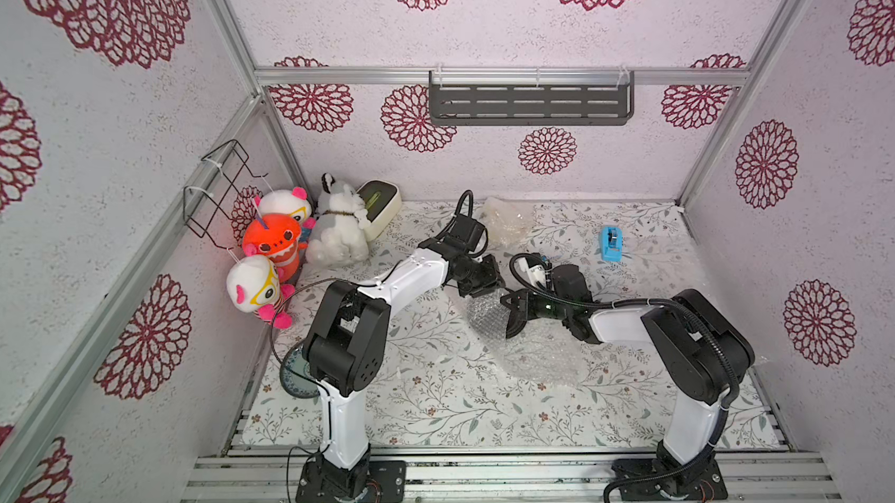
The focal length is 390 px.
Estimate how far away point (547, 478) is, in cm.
77.2
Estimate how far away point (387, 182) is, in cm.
120.1
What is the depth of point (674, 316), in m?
0.541
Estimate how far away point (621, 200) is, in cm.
127.3
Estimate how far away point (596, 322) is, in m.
0.714
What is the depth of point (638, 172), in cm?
122.1
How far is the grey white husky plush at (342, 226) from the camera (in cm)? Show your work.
Physical size: about 20.8 cm
Opposite edges: (334, 265), (351, 187)
Size in pixels = sqrt((351 - 334)^2 + (265 - 187)^2) = 80 px
Depth = focal length * physical size / size in pixels = 390 * 20.8 / 80 = 101.4 cm
